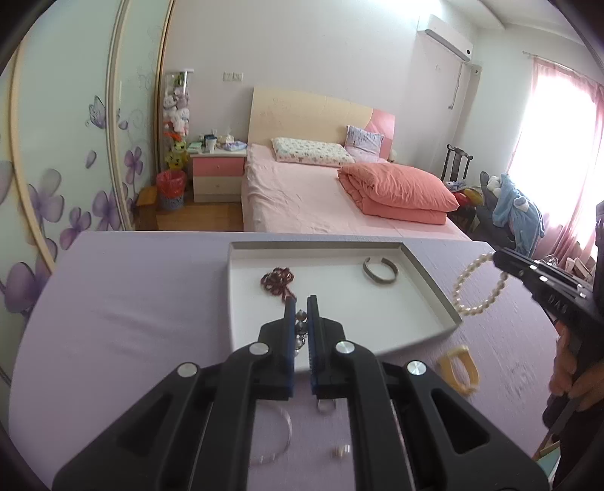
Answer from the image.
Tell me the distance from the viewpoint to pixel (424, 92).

About 195.8 centimetres

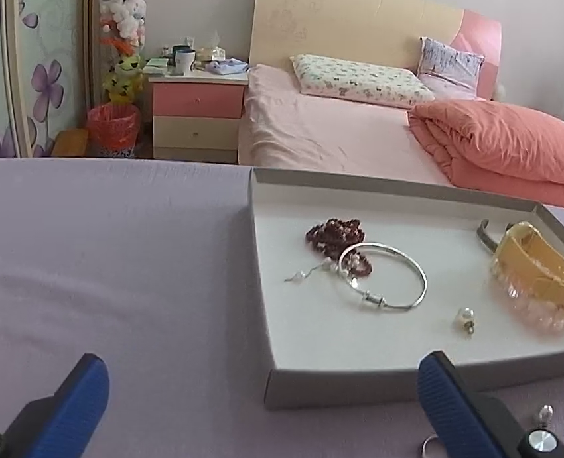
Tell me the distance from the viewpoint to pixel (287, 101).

About 162.4 centimetres

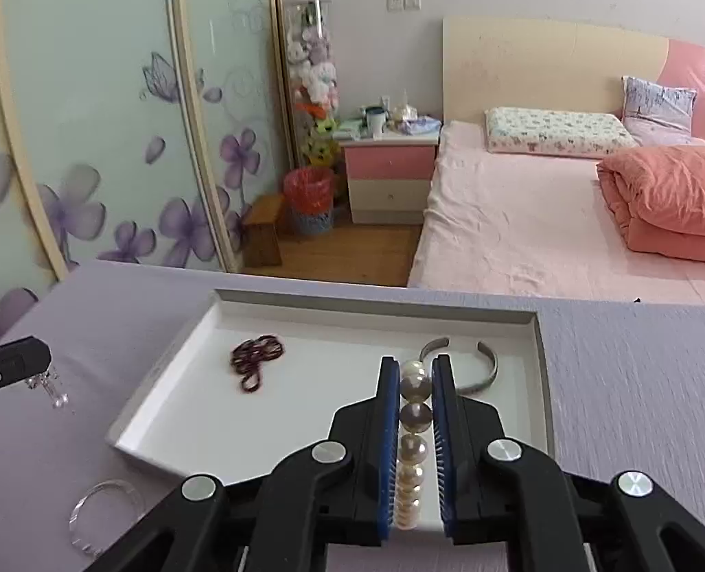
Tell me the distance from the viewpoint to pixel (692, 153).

About 91.2 centimetres

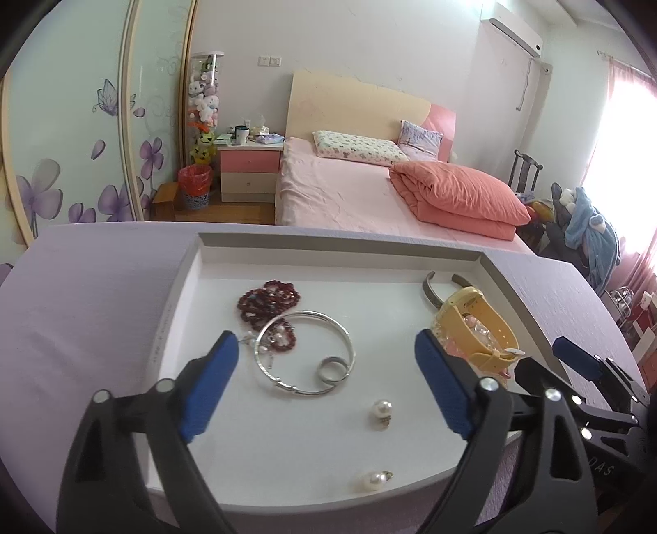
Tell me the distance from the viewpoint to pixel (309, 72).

About 150.3 centimetres

